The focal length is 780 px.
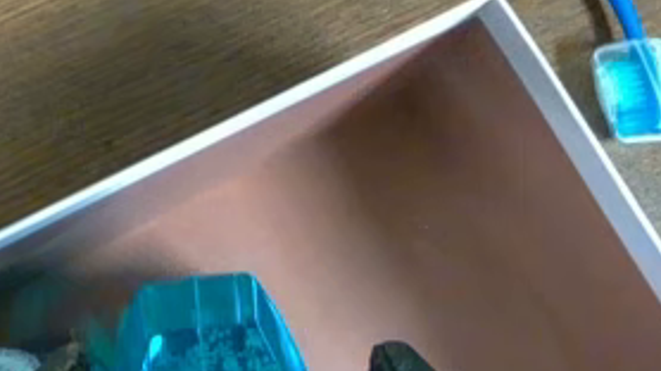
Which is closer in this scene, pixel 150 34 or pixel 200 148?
pixel 200 148

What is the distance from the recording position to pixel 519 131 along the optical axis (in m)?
0.216

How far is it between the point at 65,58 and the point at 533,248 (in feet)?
0.559

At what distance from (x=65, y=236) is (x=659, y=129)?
206 mm

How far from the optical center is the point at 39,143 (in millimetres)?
260

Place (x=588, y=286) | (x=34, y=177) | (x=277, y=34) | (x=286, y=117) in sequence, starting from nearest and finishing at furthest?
(x=286, y=117), (x=588, y=286), (x=34, y=177), (x=277, y=34)

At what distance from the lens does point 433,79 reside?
9.67 inches

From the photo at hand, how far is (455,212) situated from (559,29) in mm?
85

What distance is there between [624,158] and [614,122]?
0.049 feet

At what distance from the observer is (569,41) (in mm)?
300

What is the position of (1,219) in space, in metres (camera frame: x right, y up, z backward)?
(-0.112, -0.012, -0.254)

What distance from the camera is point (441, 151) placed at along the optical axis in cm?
27.1

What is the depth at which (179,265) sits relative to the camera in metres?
0.261

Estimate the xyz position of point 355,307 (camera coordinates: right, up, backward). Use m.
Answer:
(0.008, -0.041, -0.269)

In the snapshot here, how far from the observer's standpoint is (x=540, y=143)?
20.9 centimetres

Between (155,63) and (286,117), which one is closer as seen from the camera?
(286,117)

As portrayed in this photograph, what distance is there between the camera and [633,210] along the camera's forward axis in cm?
19.0

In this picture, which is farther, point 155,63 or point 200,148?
point 155,63

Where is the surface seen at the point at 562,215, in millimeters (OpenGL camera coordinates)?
(62, -7, -219)

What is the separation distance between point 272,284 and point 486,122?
0.090 m

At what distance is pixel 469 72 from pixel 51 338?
0.516 ft

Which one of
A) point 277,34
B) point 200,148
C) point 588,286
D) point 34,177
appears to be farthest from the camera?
point 277,34

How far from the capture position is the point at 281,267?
267 mm
